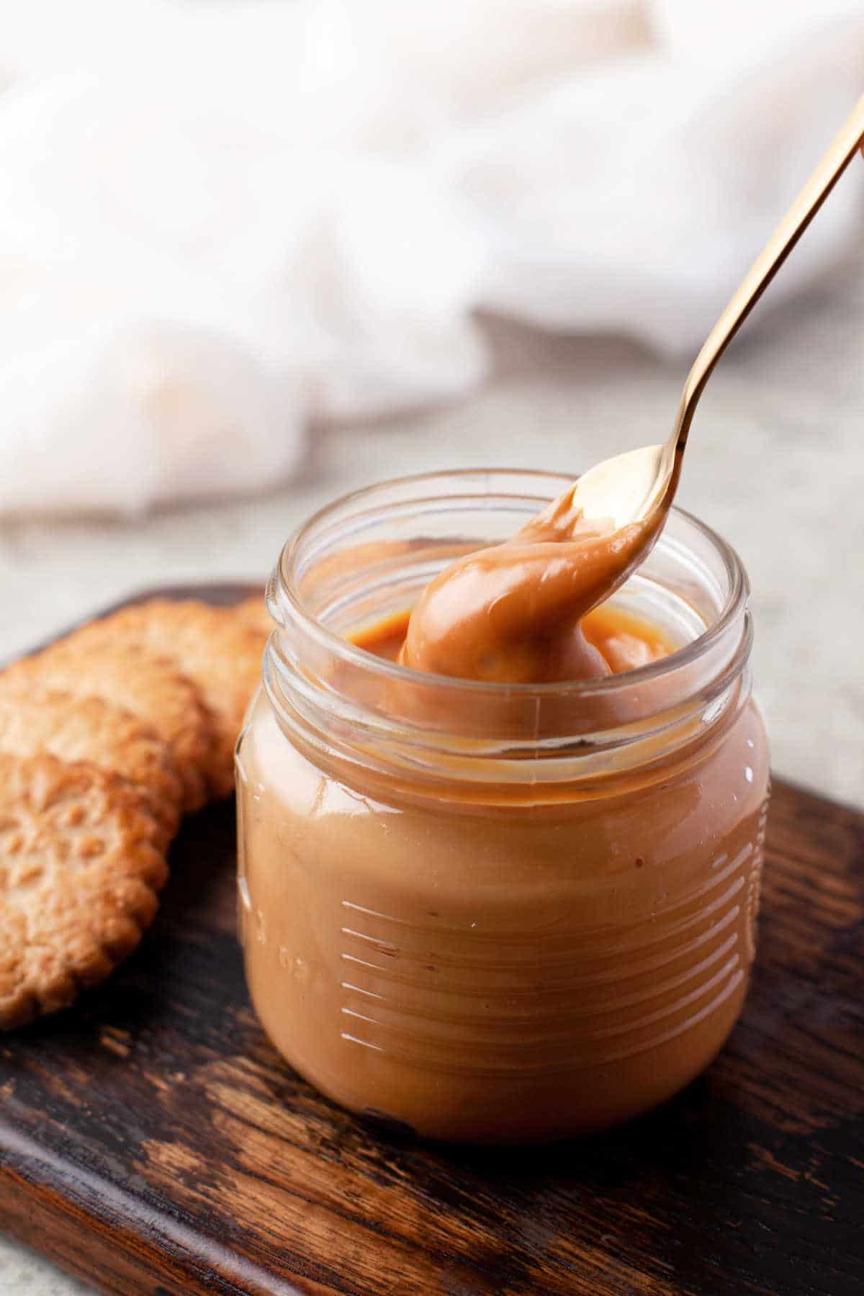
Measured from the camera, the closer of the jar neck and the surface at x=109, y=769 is the jar neck.
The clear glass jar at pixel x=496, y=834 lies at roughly 0.30 m from the camera.
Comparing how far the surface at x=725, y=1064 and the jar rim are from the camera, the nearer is the jar rim.
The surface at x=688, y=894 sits 0.31 m from the camera.
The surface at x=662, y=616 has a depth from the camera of 0.35 m.
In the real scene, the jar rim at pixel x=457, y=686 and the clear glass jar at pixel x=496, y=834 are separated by 0.02 m, point to point.
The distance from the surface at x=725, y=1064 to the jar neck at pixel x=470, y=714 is 0.09 m.
